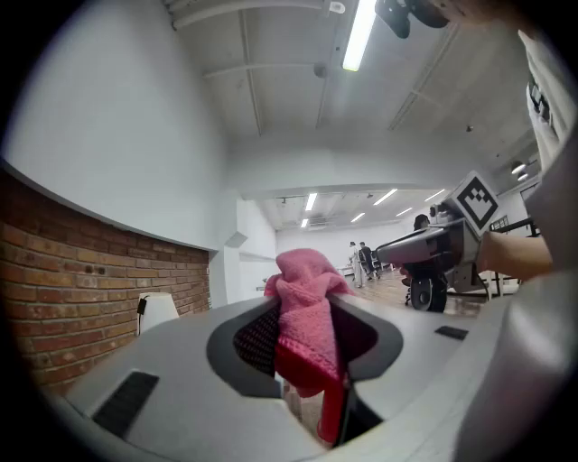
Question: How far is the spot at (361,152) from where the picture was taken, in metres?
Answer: ~1.815 m

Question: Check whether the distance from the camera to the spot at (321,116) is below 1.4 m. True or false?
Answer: false

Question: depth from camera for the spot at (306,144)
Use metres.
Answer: ~1.805 m

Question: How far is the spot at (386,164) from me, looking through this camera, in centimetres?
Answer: ~178.4 cm

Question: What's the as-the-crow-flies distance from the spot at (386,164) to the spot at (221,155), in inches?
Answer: ~93.8 in

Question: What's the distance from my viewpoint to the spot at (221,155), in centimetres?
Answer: ~148.2 cm

